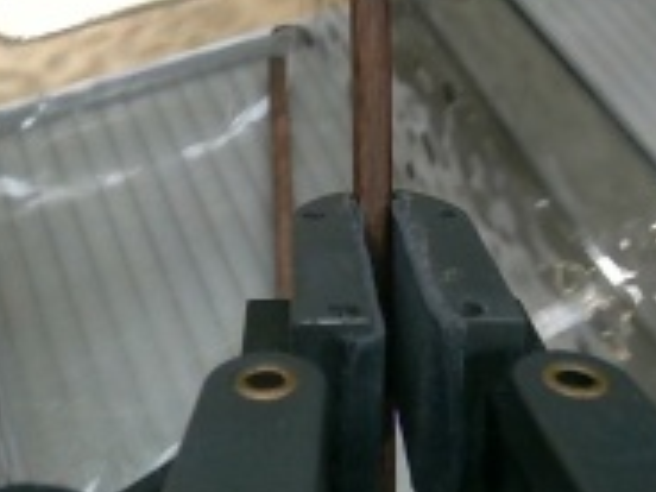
[request] How far from the camera would you say pixel (415,108) is, in centimetres?
[reply] It's 25.0 centimetres away.
[request] How far from the camera would you say pixel (30,433) is, in centimetres?
[reply] I'd estimate 22.6 centimetres.
[request] Work out how far pixel (219,12) is from the camera's viewpoint. Use centimetres.
[reply] Maybe 29.2 centimetres.
[request] Pixel (254,197): less than 60 centimetres from camera? (yes/no)
[reply] Yes
[request] So how far away from us is pixel (126,205) in this picture, in centimetres?
[reply] Around 26.6 centimetres.
[request] What's the range from the camera to pixel (265,172), in centimetres?
[reply] Around 27.8 centimetres.
[request] camera to pixel (55,404) distance pls
Use centimetres.
[reply] Pixel (55,404) sits about 23.1 centimetres away.
[request] Measure pixel (126,205) to pixel (219,12), straight line. Use centimetres.
[reply] That's roughly 8.5 centimetres.
